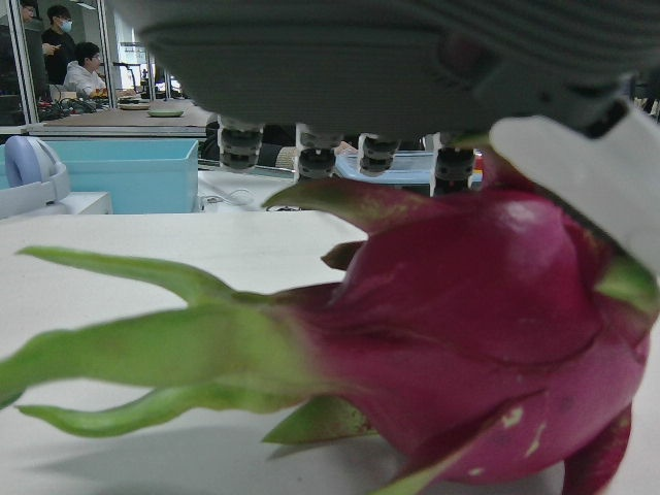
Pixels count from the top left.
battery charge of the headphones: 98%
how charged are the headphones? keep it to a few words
98%
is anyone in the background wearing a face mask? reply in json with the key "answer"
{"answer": "yes"}
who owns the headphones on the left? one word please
unknown
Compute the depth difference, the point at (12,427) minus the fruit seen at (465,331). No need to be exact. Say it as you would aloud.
Eighty-nine millimetres.
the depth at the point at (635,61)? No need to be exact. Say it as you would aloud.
Sixty-seven millimetres.
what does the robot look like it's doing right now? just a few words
reaching for a dragon fruit
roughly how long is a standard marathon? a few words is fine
about 42 kilometers
